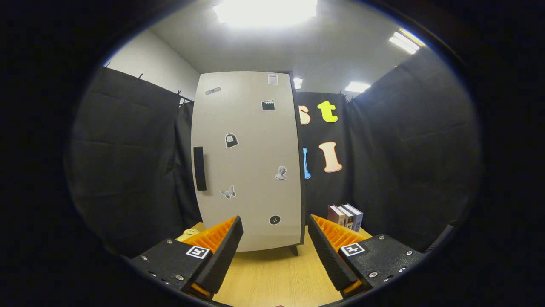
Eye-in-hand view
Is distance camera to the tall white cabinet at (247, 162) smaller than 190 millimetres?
no

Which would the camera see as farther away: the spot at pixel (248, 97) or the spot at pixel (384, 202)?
the spot at pixel (384, 202)

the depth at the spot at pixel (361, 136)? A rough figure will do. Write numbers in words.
one thousand one hundred thirty-five millimetres

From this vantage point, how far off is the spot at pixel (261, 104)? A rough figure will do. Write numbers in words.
four hundred thirty millimetres

